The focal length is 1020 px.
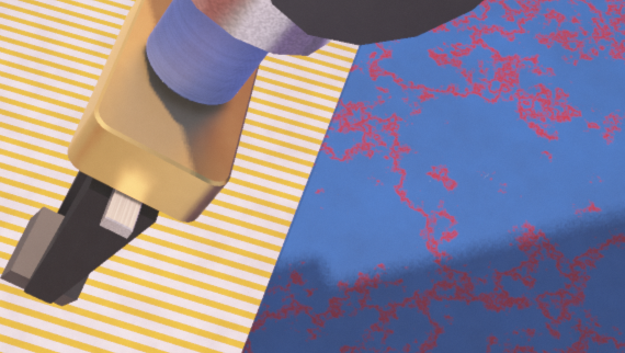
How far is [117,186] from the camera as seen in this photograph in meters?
0.385

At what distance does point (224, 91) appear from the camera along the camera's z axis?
39.4cm

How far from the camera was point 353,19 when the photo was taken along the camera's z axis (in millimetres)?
329

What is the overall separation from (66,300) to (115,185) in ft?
0.428

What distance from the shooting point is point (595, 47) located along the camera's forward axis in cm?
80.1

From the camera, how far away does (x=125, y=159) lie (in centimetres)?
37.5

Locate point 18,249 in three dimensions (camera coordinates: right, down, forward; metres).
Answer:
(-0.140, 0.035, 0.492)

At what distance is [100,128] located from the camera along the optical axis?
367 millimetres

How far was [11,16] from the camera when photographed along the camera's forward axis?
5.428 ft

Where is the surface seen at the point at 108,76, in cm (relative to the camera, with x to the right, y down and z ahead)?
(-7.6, -3.7, 38.4)

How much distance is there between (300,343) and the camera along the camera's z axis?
63.0 cm

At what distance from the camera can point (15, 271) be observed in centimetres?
47.5

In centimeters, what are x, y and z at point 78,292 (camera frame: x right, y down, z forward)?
(-11.0, 5.4, 48.5)
